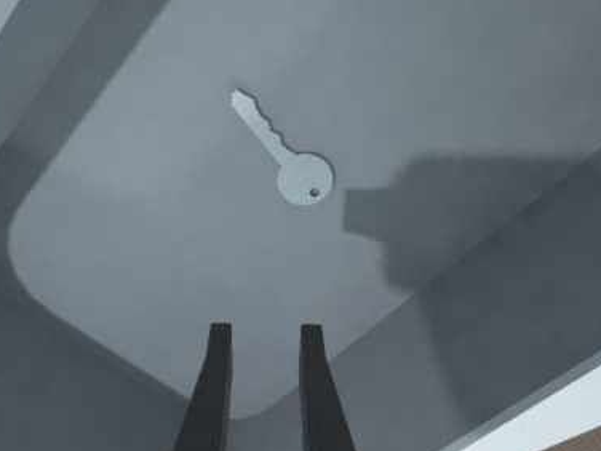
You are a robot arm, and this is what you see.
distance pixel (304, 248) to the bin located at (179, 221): 2 in.
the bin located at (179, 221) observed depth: 9 in.
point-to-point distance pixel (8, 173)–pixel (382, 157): 6 in.
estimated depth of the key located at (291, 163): 9 in.
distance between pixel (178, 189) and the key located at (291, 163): 2 in.
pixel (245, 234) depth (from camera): 10 in.
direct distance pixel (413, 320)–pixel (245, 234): 3 in.
